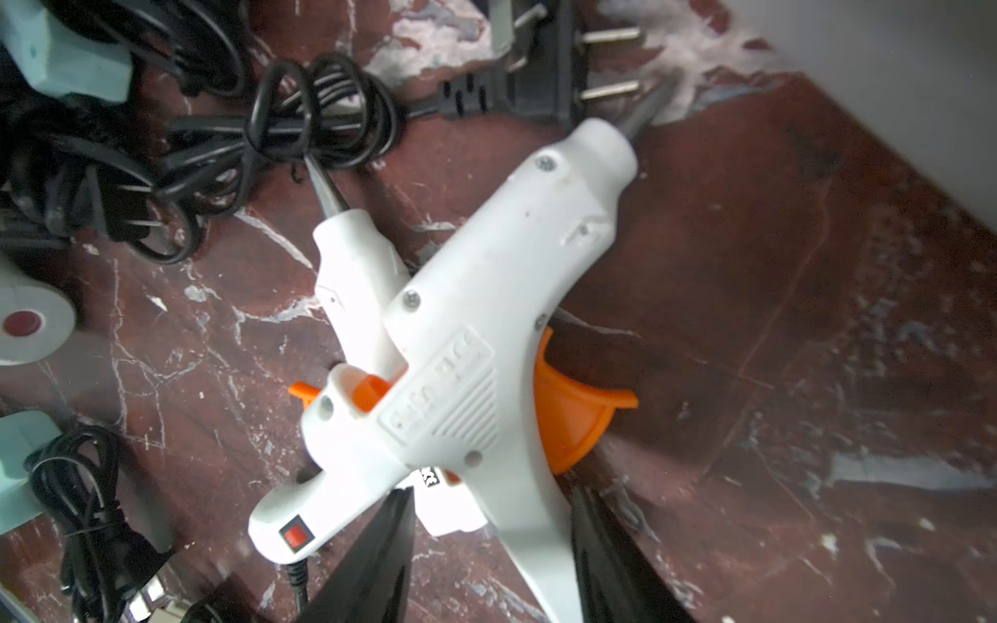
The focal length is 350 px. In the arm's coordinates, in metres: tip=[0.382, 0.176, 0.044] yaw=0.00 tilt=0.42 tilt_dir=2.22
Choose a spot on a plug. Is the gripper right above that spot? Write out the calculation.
Plug: pixel (541, 94)
Spot straight below the gripper: (491, 506)
Offset right in the picture ≈ 0.010 m
Offset up in the picture ≈ 0.103 m
Picture right, in the arm's axes = (cos(yaw), sin(yaw)) = (cos(0.00), sin(0.00)) = (1.000, 0.000)
Picture up, in the arm's axes = (-sin(yaw), cos(yaw)) = (0.000, 1.000)
Move = offset right × picture right + offset up × picture up = 0.010 × (1.000, 0.000) + 0.103 × (0.000, 1.000) = (0.010, 0.103) m
Target = tip + move = (0.382, 0.176) + (0.010, 0.103) = (0.392, 0.279) m
Distance to move = √(0.010² + 0.103²) = 0.103 m
Lined up (within 0.02 m)? 0.103 ≥ 0.02, so no
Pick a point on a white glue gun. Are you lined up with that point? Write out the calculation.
White glue gun: pixel (431, 401)
Spot straight below the gripper: (491, 506)
Offset right in the picture ≈ -0.011 m
Offset up in the picture ≈ 0.031 m
Picture right, in the arm's axes = (cos(yaw), sin(yaw)) = (cos(0.00), sin(0.00)) = (1.000, 0.000)
Picture up, in the arm's axes = (-sin(yaw), cos(yaw)) = (0.000, 1.000)
Move = offset right × picture right + offset up × picture up = -0.011 × (1.000, 0.000) + 0.031 × (0.000, 1.000) = (-0.011, 0.031) m
Target = tip + move = (0.382, 0.176) + (-0.011, 0.031) = (0.371, 0.207) m
Distance to move = √((-0.011)² + 0.031²) = 0.033 m
Lined up (within 0.02 m)? 0.033 ≥ 0.02, so no
